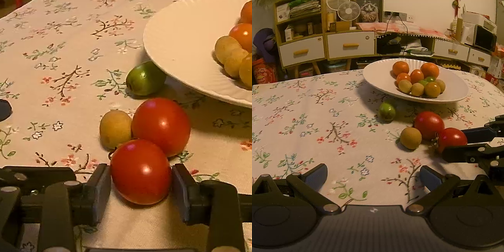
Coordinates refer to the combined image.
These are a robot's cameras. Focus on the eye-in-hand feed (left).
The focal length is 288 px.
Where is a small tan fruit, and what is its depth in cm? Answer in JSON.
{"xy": [116, 129], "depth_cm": 19.2}
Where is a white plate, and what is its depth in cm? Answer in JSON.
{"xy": [181, 34], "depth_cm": 26.9}
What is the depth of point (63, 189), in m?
0.09
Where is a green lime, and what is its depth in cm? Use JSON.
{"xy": [145, 79], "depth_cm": 23.2}
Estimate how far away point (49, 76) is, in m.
0.28
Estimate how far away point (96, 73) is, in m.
0.27
